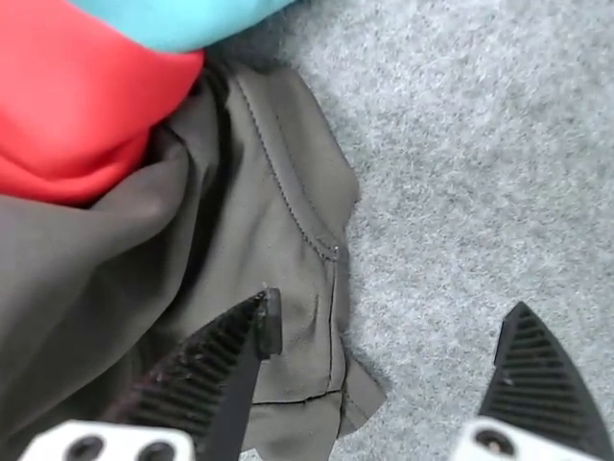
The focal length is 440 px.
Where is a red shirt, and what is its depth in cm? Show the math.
Position in the image: (77, 107)
Edges: (101, 22), (101, 193)
Apparent span = 193 - 22 = 171 px
Real span ≈ 3.8 cm
Depth = focal length * real span / apparent span = 440 * 3.8 / 171 = 9.8 cm
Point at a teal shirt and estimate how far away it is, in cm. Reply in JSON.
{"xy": [173, 20], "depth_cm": 9.8}
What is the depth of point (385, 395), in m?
0.178
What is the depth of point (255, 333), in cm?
11.2
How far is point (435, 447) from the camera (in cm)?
18.9
